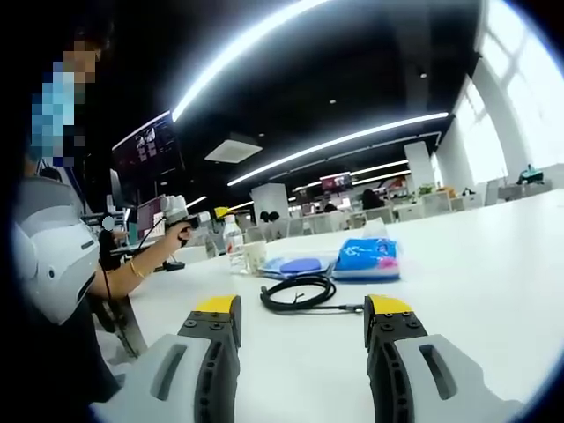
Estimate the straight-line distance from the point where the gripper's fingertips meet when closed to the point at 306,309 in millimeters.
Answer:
157

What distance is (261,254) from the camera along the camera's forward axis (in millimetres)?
538

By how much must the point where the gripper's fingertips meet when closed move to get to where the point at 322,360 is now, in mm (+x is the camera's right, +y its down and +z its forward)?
(12, 83, 8)

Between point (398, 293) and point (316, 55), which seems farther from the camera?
point (316, 55)

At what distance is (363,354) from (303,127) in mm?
3899

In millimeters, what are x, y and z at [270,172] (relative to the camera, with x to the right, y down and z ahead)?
(-792, -1164, 5061)

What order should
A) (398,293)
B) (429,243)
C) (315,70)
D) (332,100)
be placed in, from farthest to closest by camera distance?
(332,100) → (315,70) → (429,243) → (398,293)

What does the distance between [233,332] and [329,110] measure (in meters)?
3.649

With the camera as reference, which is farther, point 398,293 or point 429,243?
point 429,243

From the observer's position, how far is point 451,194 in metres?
2.535

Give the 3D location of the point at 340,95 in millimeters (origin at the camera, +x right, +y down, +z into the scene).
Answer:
(711, -2015, 2656)

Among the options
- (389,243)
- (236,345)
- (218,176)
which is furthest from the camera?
(218,176)

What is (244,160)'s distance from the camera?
4.492 meters

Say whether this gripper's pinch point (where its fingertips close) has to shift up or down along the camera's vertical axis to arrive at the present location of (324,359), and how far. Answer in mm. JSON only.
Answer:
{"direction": "down", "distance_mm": 83}

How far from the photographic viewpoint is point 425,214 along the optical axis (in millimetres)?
2435

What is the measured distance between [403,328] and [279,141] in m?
4.272

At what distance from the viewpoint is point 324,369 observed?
122 mm

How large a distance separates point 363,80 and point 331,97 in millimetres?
639

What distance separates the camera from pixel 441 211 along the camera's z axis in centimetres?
228.5

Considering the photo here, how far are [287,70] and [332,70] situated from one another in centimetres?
65.0

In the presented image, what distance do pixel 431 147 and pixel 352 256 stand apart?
5.334 m

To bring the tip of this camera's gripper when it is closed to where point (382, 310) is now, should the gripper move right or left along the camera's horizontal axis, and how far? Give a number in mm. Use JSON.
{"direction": "right", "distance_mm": 31}

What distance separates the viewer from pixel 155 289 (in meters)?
0.412

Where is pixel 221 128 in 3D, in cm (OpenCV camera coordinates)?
(-144.0, -160.8, 301.5)

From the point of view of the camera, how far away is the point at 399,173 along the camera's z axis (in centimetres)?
471.4

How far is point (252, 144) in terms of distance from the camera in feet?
11.797

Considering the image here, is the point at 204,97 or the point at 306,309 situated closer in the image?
the point at 306,309
